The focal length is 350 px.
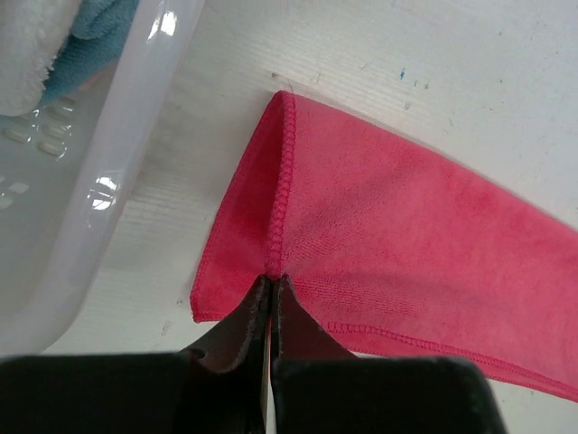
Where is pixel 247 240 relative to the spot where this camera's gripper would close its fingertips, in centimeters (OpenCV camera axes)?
(-2.1, -1.2, 6.9)

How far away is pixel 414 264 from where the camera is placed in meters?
0.238

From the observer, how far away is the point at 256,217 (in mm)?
214

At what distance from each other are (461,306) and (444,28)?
0.626 feet

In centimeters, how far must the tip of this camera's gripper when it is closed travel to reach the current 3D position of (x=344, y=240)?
7.1

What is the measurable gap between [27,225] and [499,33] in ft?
0.985

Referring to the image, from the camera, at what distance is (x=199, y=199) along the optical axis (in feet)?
0.694

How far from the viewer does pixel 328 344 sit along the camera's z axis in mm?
79

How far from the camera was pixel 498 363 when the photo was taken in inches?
11.54

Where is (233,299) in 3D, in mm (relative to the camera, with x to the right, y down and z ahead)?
(-40, 51, 226)

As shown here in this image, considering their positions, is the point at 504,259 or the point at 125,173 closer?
the point at 125,173

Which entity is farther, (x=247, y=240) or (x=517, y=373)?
(x=517, y=373)

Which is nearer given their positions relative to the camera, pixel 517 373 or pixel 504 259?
pixel 504 259

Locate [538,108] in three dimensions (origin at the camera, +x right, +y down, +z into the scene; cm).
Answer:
(16.5, -7.5, 23.6)

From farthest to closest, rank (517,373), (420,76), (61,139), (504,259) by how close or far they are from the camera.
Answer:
(517,373), (504,259), (420,76), (61,139)

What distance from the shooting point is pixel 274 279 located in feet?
0.446

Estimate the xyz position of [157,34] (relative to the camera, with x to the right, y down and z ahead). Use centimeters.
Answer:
(-3.5, -4.7, 8.8)

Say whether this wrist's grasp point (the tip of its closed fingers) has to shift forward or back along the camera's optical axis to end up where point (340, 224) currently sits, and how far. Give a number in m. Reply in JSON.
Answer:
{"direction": "forward", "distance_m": 0.057}

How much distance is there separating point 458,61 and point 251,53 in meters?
0.126

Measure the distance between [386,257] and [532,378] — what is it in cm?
21.8

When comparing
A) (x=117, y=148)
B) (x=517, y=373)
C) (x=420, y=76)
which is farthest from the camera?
(x=517, y=373)

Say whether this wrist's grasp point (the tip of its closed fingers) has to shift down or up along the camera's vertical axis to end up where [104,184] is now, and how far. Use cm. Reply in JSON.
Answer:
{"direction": "up", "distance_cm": 3.4}

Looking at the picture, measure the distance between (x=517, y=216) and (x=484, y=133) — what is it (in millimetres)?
73

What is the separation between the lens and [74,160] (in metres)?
0.189

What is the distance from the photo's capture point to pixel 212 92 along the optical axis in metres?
0.193

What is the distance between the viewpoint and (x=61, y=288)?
10.4 centimetres

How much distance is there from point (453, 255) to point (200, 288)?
0.177 meters
